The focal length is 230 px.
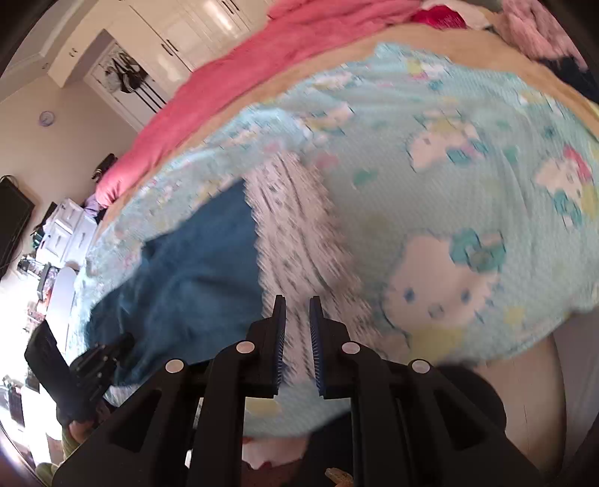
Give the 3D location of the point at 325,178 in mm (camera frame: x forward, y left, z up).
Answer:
(229, -29, 70)

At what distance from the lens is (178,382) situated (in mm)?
58

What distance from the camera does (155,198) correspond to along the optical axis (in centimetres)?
50.1

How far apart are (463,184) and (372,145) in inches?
4.30

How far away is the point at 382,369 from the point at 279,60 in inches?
33.59

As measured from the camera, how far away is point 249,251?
21.3 centimetres

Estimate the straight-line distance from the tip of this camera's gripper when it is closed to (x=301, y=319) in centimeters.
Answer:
3.1

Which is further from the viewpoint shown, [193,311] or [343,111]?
[343,111]

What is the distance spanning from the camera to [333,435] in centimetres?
12.0

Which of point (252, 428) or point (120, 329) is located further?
point (120, 329)

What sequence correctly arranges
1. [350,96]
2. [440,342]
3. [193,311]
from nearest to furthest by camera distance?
[440,342]
[193,311]
[350,96]

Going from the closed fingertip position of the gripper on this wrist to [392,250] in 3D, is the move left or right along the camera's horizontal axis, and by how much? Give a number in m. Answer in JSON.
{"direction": "right", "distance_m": 0.067}

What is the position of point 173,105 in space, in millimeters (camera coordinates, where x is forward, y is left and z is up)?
(692, 494, 563)

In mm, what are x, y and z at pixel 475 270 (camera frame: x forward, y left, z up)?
(115, -115, -15)

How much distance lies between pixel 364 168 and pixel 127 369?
0.388 metres

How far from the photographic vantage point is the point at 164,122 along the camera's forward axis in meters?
0.670

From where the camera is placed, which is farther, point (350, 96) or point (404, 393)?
point (350, 96)

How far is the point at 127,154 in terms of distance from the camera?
28.14 inches

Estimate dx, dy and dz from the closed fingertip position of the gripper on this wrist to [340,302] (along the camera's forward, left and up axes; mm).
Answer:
(22, -28, -1)

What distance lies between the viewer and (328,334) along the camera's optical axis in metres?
0.088

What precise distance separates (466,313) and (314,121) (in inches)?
11.44

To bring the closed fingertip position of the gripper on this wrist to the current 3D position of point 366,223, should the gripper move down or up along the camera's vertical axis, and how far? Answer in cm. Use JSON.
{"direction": "up", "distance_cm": 5.4}

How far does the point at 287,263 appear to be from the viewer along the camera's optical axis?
0.184m

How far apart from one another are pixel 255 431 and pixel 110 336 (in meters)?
0.308

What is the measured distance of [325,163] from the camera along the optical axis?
0.795ft

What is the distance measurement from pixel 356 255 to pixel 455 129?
0.182m

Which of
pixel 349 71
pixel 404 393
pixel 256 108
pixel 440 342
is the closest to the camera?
pixel 404 393
